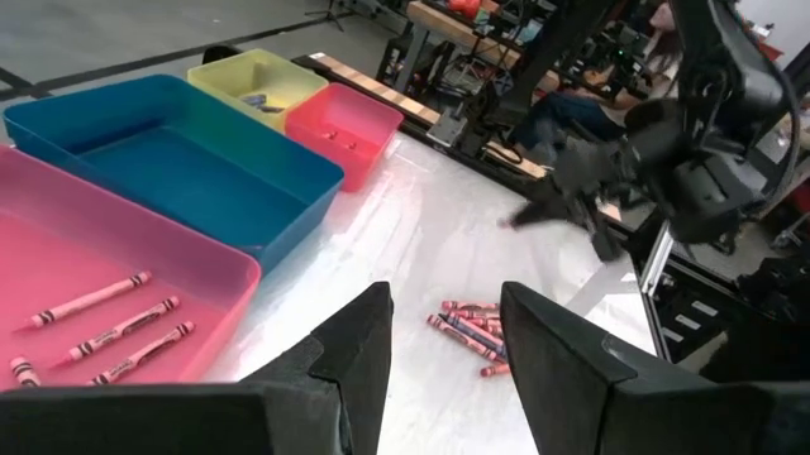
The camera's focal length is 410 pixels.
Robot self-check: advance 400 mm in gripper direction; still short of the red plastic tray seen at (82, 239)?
nope
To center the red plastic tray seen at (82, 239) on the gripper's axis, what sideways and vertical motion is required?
289 mm to the left / 69 mm down
